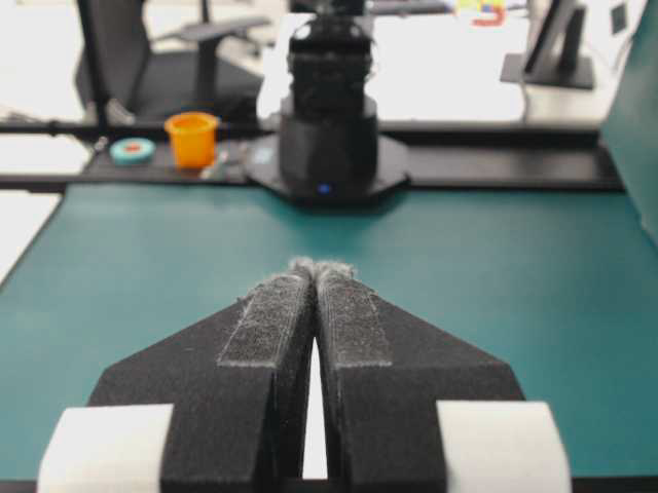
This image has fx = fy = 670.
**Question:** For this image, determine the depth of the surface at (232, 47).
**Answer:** 282.7cm

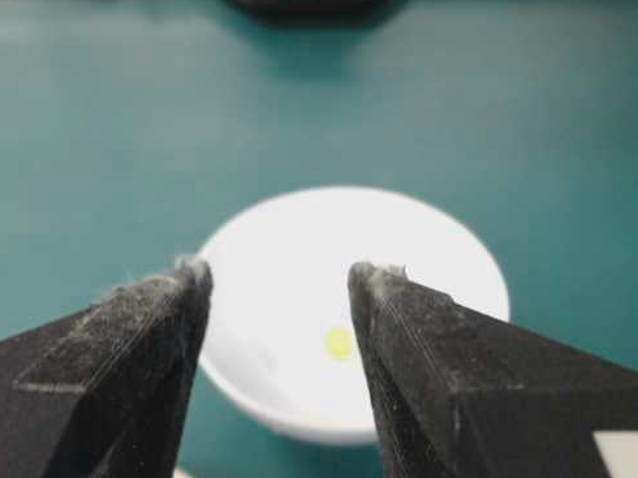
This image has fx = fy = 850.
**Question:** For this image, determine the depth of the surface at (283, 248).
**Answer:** 46.3cm

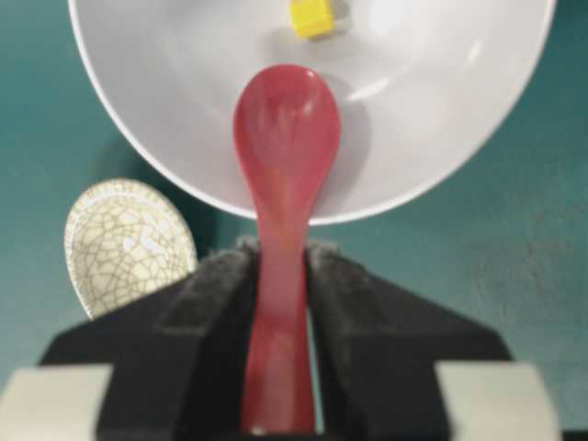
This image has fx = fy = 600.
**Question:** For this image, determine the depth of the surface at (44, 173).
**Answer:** 29.4cm

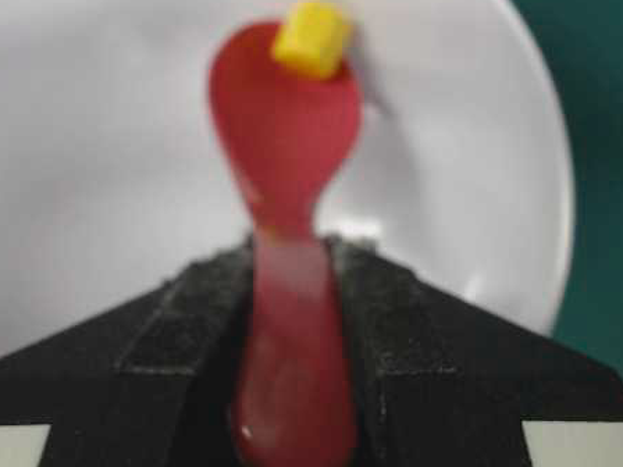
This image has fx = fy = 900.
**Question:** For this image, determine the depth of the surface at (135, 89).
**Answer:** 24.6cm

